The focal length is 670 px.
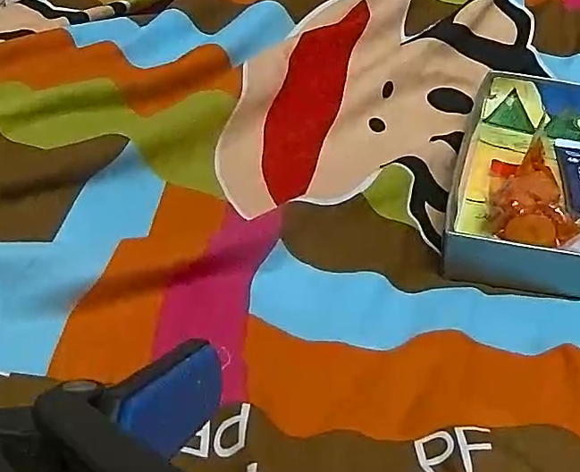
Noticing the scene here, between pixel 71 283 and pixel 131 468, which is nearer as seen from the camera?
pixel 131 468

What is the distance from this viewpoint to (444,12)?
0.594 m

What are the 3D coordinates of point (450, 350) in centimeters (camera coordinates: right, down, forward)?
(7.5, 5.6, 30.7)

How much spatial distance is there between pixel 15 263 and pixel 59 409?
183mm

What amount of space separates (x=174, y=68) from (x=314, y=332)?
231 mm

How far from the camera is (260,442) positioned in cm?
23.0

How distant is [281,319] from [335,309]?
0.110ft

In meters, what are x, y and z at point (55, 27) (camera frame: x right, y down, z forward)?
(-0.203, -0.167, 0.512)

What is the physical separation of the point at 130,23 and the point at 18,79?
0.149m

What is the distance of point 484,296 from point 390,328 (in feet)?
0.237

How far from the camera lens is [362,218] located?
0.405 meters

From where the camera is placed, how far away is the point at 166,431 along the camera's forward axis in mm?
117

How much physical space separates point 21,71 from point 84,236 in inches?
7.01

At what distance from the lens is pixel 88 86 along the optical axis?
399mm

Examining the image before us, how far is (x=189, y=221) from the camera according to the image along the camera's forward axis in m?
0.368

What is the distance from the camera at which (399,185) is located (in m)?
0.438

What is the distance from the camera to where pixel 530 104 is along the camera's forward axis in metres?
0.551

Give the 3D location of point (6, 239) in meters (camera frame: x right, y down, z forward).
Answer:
(-0.133, 0.003, 0.288)

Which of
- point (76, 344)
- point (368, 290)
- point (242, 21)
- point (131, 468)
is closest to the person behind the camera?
point (131, 468)

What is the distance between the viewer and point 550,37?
0.588 metres

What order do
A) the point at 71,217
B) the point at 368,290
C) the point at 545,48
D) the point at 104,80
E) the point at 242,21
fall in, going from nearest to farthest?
the point at 71,217
the point at 368,290
the point at 104,80
the point at 242,21
the point at 545,48

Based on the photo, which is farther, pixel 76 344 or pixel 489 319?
pixel 489 319
